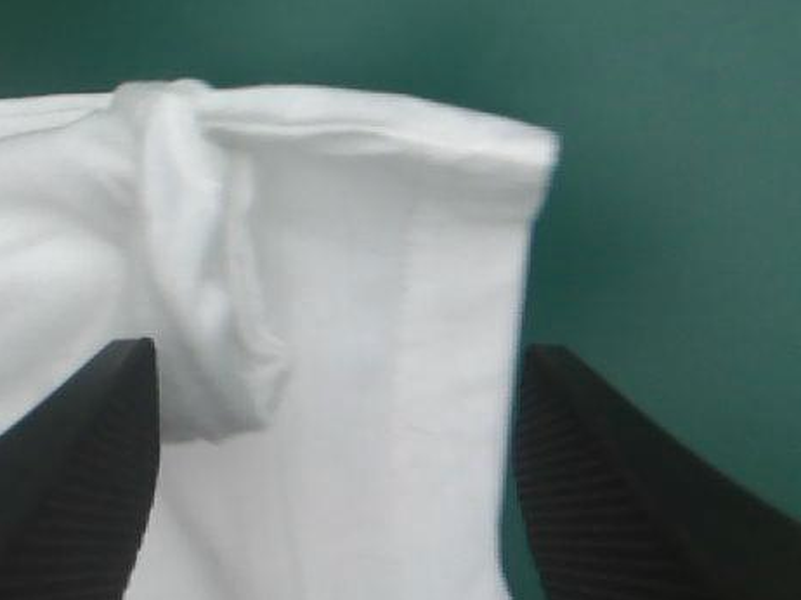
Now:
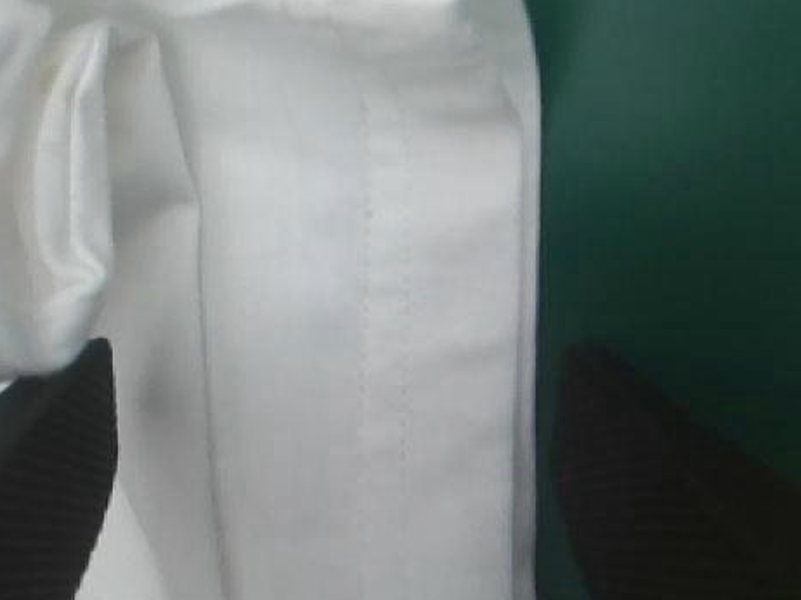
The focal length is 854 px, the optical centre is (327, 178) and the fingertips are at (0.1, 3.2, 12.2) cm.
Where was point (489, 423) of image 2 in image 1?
[481, 432]
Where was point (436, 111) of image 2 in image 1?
[477, 217]
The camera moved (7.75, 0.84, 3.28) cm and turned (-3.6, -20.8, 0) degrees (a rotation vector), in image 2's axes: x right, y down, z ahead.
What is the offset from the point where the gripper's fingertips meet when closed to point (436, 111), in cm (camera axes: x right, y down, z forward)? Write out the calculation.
In image 1: (477, 217)
Lens distortion: small
Without the rotation = (477, 217) rotated by (3.6, 20.8, 0) degrees = (835, 164)
Parallax in x = 835 - 436 = 399 px
Pixels from centre = 835 - 327 = 508 px
Depth = (focal length × move right - pixels from centre × move ahead) / parallax = (854 × 7.75 - 508 × 3.28) / 399 = (6618.5 - 1666.24) / 399 = 4952.26 / 399 = 12.4 cm
Right of the camera = (x - centre x) × depth / focal length = (436 - 327) × 12.4 / 854 = 1.6 cm
Down from the camera = (y - centre y) × depth / focal length = (111 - 178) × 12.4 / 854 = -1.0 cm
Offset = (right, down, depth) - fingertips = (1.6, -1.0, 12.4) - (0.1, 3.2, 12.2) = (1.5, -4.2, 0.2) cm
If I closed now, would that point be between the fingertips? no
